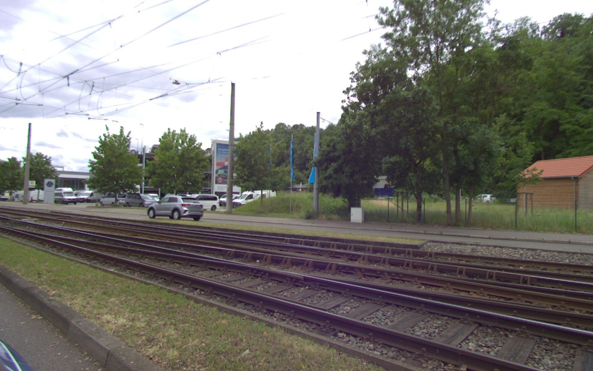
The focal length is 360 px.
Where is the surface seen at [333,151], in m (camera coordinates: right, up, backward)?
(2.61, 2.34, -25.65)

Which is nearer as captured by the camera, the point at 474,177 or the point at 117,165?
the point at 474,177

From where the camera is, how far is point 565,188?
29.4 metres

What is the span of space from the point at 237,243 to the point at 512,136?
52.3 metres

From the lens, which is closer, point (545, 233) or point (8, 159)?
point (545, 233)

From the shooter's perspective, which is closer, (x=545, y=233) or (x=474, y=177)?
(x=545, y=233)

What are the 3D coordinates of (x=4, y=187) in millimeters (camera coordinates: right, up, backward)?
(-51276, -291, -64770)

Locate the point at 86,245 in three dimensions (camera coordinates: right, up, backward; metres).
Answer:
(-6.24, -1.75, -10.97)

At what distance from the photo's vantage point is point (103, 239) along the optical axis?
12325 millimetres

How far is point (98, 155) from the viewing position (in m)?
44.6

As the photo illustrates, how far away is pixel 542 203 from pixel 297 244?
1132 inches

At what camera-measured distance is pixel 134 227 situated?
17.7m

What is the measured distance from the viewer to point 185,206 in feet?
73.4

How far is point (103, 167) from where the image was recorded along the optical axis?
42.8 m

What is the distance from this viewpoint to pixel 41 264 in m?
6.99

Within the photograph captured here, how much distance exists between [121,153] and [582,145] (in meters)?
57.6

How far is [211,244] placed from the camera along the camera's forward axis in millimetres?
11292

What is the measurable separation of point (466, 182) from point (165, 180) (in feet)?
90.8

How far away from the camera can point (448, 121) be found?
18489mm

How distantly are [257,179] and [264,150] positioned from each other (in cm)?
254

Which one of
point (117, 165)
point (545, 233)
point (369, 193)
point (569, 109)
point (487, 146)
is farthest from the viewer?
point (569, 109)

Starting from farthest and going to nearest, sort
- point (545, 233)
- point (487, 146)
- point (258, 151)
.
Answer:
point (258, 151)
point (487, 146)
point (545, 233)

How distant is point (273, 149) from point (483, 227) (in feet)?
57.2
